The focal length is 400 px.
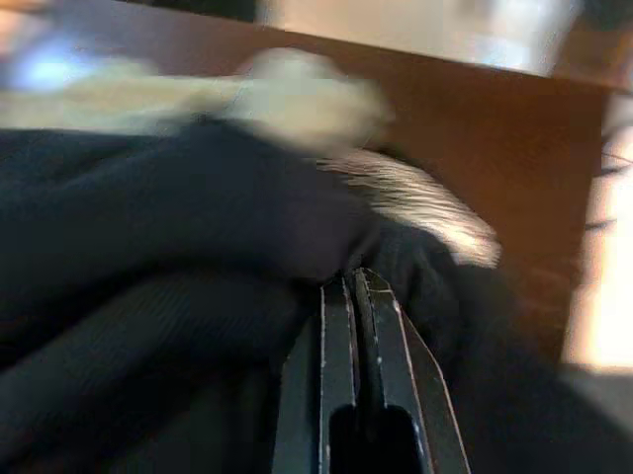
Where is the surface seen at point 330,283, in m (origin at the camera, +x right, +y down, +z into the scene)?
(0.003, 0.011, 0.090)

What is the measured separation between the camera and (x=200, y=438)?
7.6 centimetres

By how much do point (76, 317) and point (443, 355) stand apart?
7.9 centimetres

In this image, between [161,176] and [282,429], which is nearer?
[282,429]

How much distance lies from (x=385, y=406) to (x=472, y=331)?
4.8 cm

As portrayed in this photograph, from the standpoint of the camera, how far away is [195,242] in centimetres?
7.8

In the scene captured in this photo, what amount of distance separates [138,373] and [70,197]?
0.04 meters

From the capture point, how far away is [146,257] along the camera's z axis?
0.07 m

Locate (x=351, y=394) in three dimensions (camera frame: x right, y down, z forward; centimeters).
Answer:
(0.6, 2.5, 6.4)

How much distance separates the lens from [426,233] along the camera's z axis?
0.11 metres

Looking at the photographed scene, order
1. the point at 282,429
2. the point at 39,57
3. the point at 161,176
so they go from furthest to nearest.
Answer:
the point at 39,57 > the point at 161,176 > the point at 282,429

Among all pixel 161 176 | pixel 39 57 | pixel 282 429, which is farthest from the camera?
pixel 39 57

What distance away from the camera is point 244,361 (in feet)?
0.26

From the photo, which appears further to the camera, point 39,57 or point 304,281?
point 39,57

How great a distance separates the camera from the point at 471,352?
97 mm

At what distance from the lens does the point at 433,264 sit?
4.23 inches

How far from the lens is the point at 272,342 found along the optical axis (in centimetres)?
7.8

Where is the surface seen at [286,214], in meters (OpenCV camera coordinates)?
(-0.006, -0.004, 0.085)

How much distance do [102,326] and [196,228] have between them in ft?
0.08

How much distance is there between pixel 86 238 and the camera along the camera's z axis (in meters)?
0.07

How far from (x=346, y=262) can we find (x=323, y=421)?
3.8 centimetres
